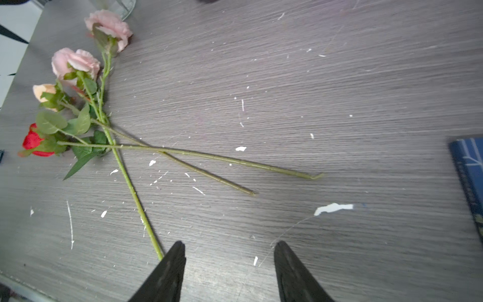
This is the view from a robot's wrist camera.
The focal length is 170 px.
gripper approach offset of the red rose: 21.1 centimetres.
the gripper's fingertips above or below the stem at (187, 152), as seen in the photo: Below.
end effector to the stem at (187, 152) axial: 14.4 centimetres.
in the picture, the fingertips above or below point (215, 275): Above.
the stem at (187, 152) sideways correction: Left by 5.9 centimetres.
